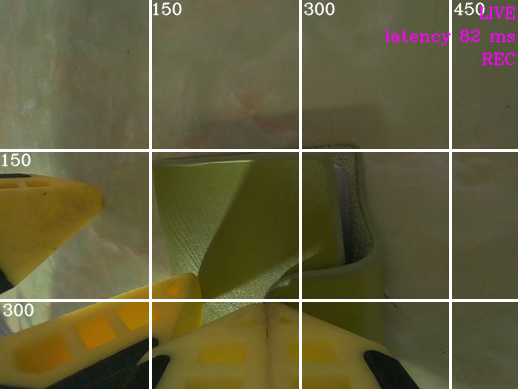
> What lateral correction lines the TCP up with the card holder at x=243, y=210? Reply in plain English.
0.7cm left, approximately.
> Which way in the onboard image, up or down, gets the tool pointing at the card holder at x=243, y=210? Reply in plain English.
It's up.
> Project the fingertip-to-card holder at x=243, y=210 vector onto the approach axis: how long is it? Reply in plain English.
1.5cm.
